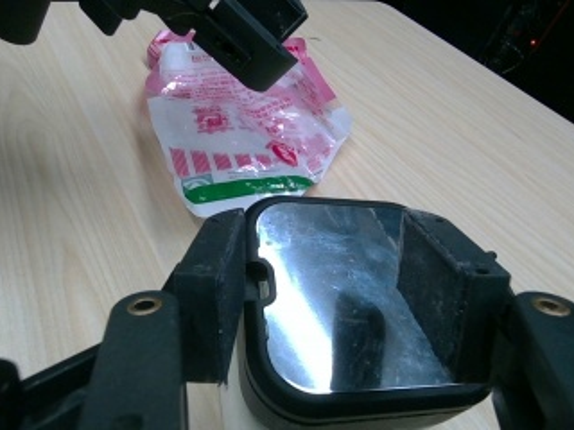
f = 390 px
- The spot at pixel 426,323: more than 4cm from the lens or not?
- Yep
